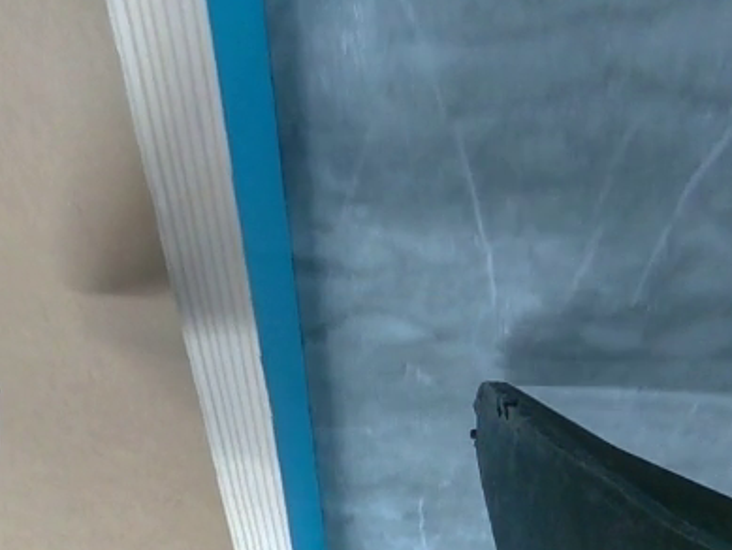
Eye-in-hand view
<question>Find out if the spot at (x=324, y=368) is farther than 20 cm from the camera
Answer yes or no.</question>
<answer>no</answer>
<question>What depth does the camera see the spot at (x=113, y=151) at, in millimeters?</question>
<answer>around 142 mm</answer>
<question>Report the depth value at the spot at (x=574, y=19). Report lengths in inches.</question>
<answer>around 4.6 in</answer>
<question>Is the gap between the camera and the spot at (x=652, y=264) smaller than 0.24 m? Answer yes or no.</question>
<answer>yes</answer>
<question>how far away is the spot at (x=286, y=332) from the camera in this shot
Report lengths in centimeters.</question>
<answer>around 16.1 cm</answer>
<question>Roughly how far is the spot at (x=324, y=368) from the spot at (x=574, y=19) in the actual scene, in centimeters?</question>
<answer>around 8.5 cm</answer>
